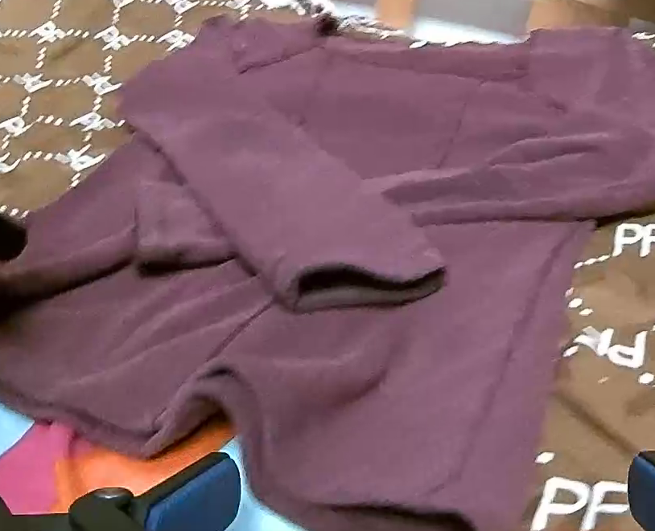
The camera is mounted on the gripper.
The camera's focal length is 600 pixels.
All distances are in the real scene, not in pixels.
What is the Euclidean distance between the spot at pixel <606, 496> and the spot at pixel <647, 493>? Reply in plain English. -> The spot at pixel <647, 493> lies at a distance from the spot at pixel <606, 496> of about 7.7 centimeters.
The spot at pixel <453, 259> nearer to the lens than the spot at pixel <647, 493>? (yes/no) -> no
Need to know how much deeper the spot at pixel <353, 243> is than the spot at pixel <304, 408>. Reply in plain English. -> The depth gap between the spot at pixel <304, 408> and the farther spot at pixel <353, 243> is 9.2 centimeters.
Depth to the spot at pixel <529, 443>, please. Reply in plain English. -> Seen from the camera, the spot at pixel <529, 443> lies at a depth of 20.2 centimeters.
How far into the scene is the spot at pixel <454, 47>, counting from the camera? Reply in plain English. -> As far as I can tell, the spot at pixel <454, 47> is 52.8 centimeters from the camera.
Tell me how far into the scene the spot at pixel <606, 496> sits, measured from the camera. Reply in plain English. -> The depth of the spot at pixel <606, 496> is 17.3 centimeters.
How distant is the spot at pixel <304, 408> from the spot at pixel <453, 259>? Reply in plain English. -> The spot at pixel <453, 259> and the spot at pixel <304, 408> are 13.1 centimeters apart.
